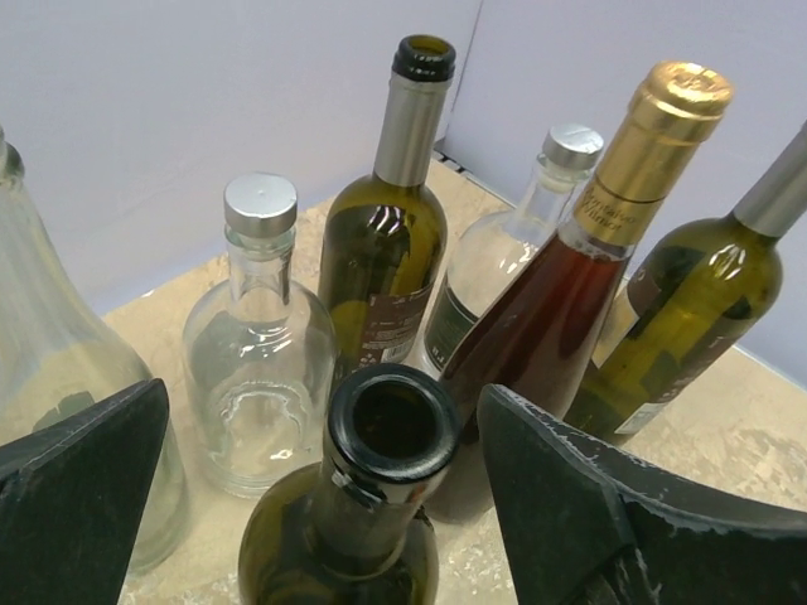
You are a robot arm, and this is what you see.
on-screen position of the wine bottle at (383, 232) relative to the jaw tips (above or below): Above.
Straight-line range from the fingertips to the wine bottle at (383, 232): 0.171 meters.
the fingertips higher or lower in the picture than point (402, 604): Higher.
